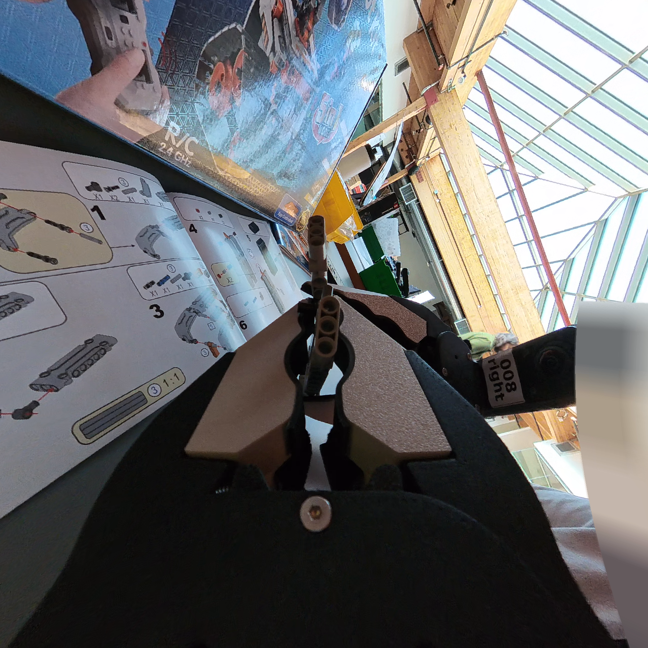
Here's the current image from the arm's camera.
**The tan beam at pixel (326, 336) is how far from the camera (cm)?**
approx. 9.8 cm

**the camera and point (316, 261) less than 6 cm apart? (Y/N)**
N

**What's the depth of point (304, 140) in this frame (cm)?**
approx. 25.8 cm

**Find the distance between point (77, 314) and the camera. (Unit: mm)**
approx. 110 mm

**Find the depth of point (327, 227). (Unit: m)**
approx. 0.587 m

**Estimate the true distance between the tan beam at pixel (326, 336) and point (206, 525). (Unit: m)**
approx. 0.062 m

